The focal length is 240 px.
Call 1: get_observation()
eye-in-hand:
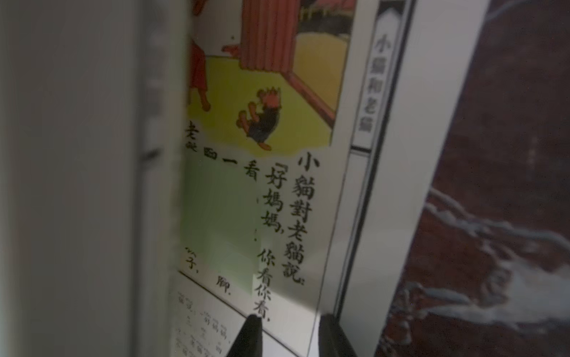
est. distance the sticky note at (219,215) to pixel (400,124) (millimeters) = 84
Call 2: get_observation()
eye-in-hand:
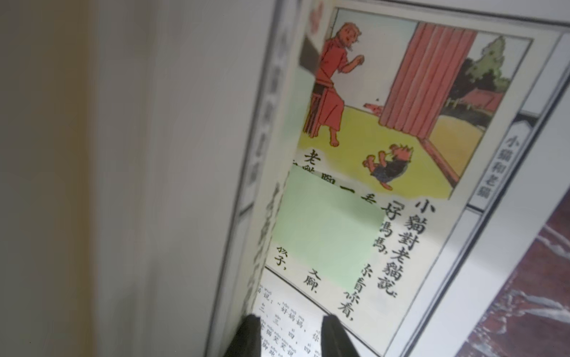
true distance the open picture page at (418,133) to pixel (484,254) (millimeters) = 60
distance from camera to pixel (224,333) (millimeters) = 74
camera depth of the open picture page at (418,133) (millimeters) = 115
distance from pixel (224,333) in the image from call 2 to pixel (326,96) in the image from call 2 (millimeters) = 113
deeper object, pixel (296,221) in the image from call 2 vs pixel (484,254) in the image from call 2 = pixel (296,221) in the image from call 2
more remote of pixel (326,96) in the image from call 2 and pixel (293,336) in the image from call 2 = pixel (293,336) in the image from call 2
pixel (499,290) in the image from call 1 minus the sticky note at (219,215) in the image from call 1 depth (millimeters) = -52
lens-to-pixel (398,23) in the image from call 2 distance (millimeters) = 114
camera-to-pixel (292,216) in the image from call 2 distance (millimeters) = 155
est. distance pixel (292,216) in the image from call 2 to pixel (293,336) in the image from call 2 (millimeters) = 83
